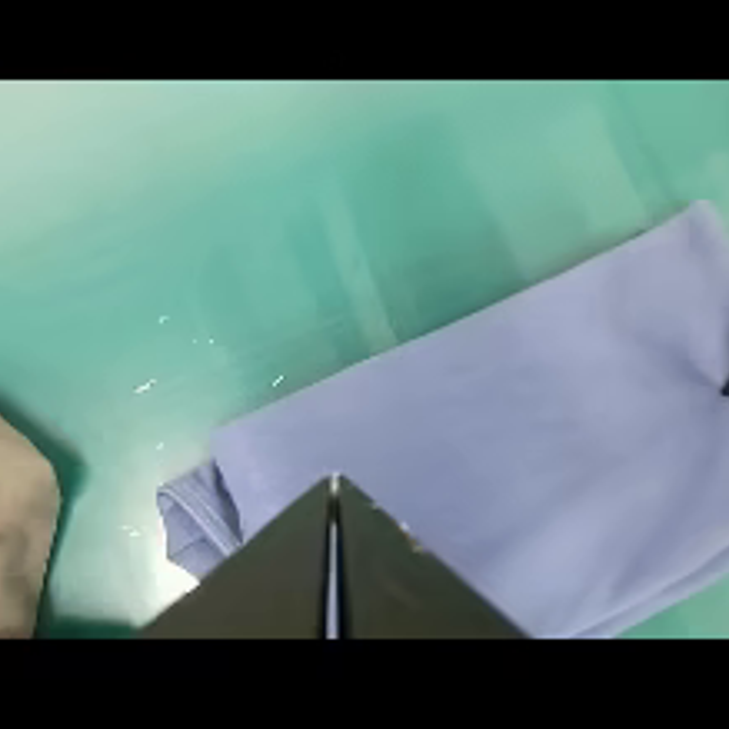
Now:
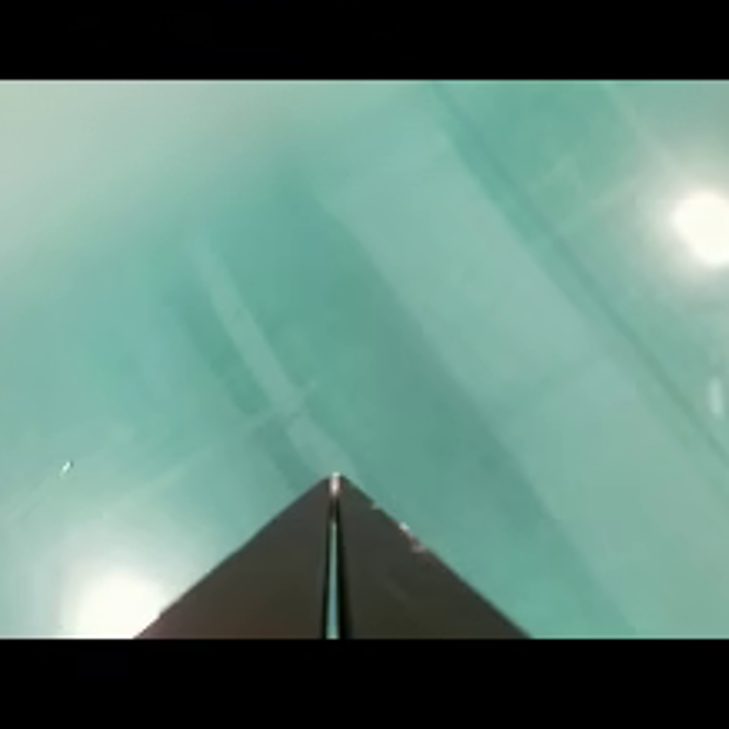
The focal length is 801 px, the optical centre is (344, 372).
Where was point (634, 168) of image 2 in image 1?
out of view
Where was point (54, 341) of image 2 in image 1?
[284, 257]
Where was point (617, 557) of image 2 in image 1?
out of view
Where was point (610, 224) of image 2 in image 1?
out of view
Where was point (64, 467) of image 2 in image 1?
[278, 383]
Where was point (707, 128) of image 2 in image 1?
out of view
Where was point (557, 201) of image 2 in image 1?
out of view
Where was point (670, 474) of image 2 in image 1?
out of view
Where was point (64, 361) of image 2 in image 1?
[291, 279]
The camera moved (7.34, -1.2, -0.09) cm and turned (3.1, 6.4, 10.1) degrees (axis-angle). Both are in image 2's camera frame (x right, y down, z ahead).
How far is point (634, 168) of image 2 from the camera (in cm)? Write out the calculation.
Same point in image 1: out of view, so can't triangulate
Estimated depth ≈ 46.4 cm
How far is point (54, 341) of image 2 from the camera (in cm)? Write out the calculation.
Same point in image 1: (284, 257)
Lens distortion: small
Without the rotation = (284, 257) rotated by (-3.1, -6.4, -10.1) degrees = (178, 320)
Disparity in x = 178 − 54 = 124 px
Pixels from centre = 178 − 344 = -166 px
Depth = (focal length × move right − pixels from centre × move ahead) / disparity = (801 × 7.34 − (-166) × (-0.09)) / 124 = (5879.34 − 14.94) / 124 = 5864.4 / 124 = 47.3 cm
